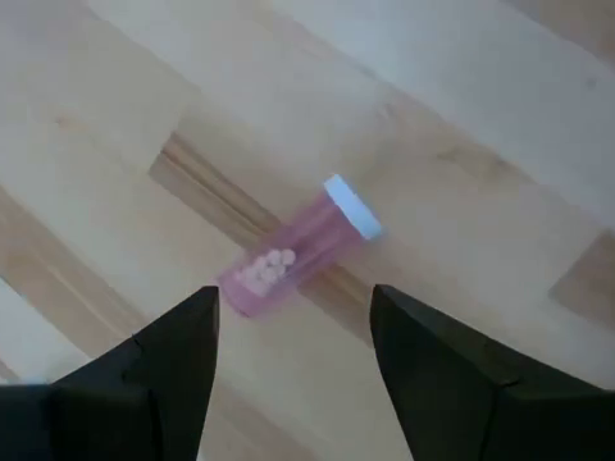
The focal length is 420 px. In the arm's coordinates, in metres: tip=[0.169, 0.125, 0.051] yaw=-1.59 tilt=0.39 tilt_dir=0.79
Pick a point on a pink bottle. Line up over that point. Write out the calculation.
Pink bottle: at (299, 261)
Spot straight below the gripper: (328, 264)
Error right in the picture ≈ -0.012 m
Error up in the picture ≈ 0.000 m
Picture right, in the arm's axes = (cos(yaw), sin(yaw)) = (cos(-1.59), sin(-1.59)) = (-0.019, -1.000)
Picture up, in the arm's axes = (-sin(yaw), cos(yaw)) = (1.000, -0.019)
Move = error right * picture right + error up * picture up = -0.012 * (-0.019, -1.000) + 0.000 * (1.000, -0.019) = (0.000, 0.012) m
Target = tip + move = (0.169, 0.125) + (0.000, 0.012) = (0.169, 0.137) m
Length of the move = sqrt(0.000^2 + 0.012^2) = 0.012 m
Lined up already (within 0.02 m)? 0.012 < 0.02, so yes
